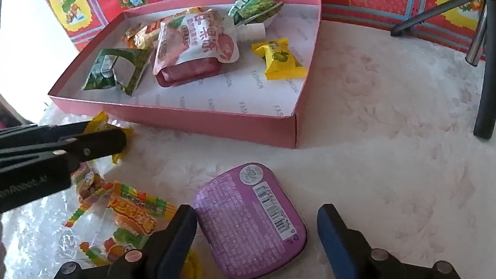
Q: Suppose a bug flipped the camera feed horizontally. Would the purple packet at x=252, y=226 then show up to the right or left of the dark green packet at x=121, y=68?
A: left
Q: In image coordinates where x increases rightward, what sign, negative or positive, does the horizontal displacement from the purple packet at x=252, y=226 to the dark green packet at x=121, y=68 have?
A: negative
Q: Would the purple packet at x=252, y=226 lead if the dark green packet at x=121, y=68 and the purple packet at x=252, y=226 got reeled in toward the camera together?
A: yes
